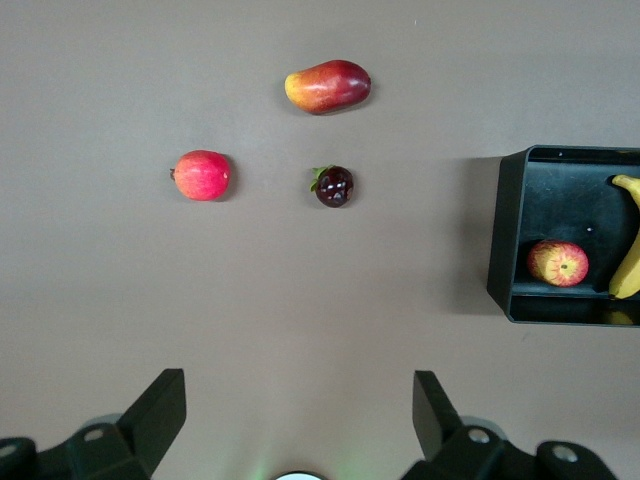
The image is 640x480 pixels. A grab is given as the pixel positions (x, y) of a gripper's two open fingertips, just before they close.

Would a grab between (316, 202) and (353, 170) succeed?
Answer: Yes

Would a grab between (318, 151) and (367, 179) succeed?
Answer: No

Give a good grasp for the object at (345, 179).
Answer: [[306, 173], [356, 200]]

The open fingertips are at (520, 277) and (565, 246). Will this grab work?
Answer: No

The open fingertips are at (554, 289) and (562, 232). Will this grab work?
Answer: Yes

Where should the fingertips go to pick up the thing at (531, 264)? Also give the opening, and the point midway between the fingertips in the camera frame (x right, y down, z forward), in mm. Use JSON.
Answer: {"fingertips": [[540, 286], [567, 234]], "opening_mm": 87, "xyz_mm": [349, 25, 581]}

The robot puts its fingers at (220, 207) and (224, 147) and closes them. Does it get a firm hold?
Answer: No

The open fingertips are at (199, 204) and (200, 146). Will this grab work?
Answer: Yes

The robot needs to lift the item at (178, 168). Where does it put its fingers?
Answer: [[201, 145], [205, 206]]

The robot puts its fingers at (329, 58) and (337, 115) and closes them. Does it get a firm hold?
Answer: Yes

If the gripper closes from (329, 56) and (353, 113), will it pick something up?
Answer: Yes

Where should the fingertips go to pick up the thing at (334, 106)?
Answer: [[320, 59], [335, 117]]

